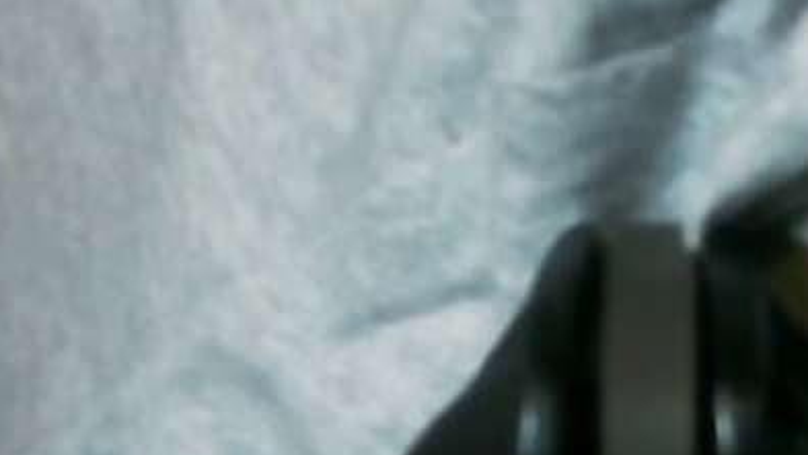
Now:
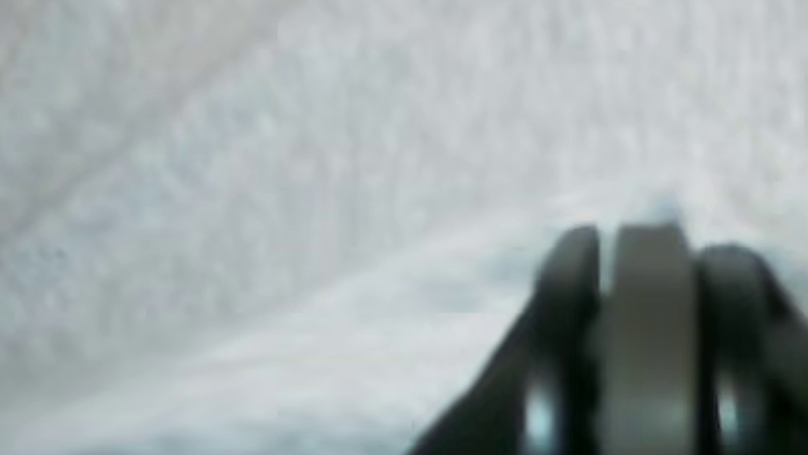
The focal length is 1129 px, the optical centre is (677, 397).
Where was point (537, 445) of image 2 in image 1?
on the gripper
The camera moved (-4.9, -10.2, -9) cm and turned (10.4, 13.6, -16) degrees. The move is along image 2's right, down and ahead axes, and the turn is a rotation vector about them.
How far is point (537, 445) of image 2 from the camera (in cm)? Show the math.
In image 1: it moves with the camera, so can't triangulate
Depth ≈ 8.9 cm
